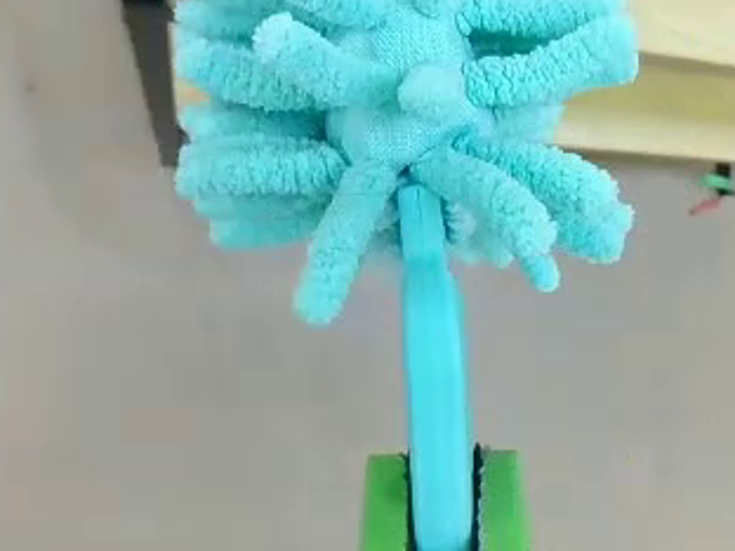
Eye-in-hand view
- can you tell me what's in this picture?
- a green gripper is holding a fluffy teal duster by its handle above a plain greyish floor, with some pale wooden furniture at the top.
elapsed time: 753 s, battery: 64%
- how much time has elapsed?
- 753 s have elapsed.
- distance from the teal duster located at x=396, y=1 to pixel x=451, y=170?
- Approximately 3.0 cm.
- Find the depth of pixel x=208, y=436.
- Approximately 53.6 cm.
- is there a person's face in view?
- no, there isn't
